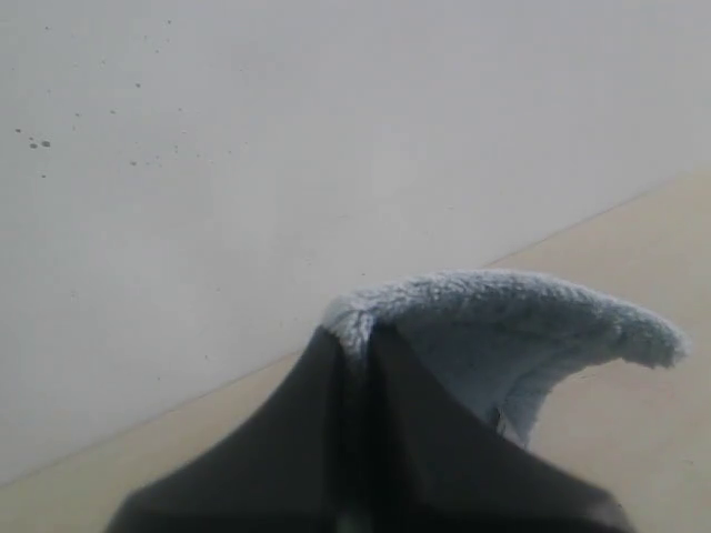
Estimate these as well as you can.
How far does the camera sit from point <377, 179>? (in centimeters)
Point <377, 179> sits 65.6 cm from the camera.

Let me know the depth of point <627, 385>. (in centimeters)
The picture puts point <627, 385> at a depth of 51.9 cm.

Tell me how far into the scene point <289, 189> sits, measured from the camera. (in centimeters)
Looking through the camera, point <289, 189> is about 61.5 cm away.

